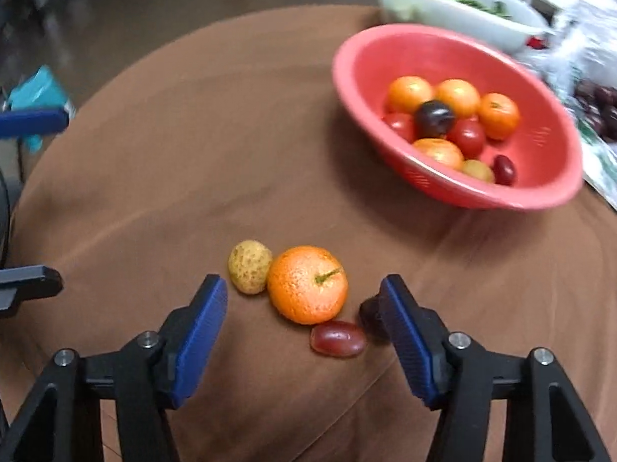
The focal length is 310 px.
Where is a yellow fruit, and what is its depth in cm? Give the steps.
Location: (249, 265)
Edge pixels: (241, 293), (255, 240)
Apparent span = sqrt((255 - 241)**2 + (293 - 240)**2) = 55 px
Actual span ~ 2.9 cm
Depth = focal length * actual span / apparent span = 310 * 2.9 / 55 = 16.3 cm
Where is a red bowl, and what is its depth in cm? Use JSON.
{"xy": [546, 134], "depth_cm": 18.5}
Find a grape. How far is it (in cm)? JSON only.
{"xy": [337, 337], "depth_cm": 13.5}
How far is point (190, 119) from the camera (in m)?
0.24
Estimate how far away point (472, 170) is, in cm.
17.8
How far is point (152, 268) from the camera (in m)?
0.17
